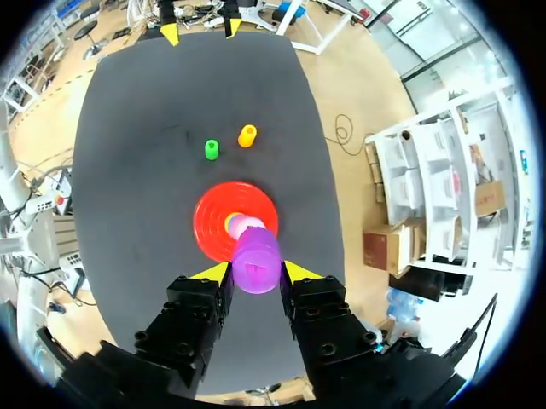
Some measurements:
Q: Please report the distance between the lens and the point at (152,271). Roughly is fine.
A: 0.32 m from the camera.
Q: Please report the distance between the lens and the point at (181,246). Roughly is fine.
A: 0.34 m from the camera.
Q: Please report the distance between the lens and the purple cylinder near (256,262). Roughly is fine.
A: 0.11 m from the camera.
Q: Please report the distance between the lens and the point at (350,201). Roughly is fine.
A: 1.32 m from the camera.
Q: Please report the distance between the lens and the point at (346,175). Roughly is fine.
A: 1.32 m from the camera.
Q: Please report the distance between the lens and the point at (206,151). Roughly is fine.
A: 0.32 m from the camera.
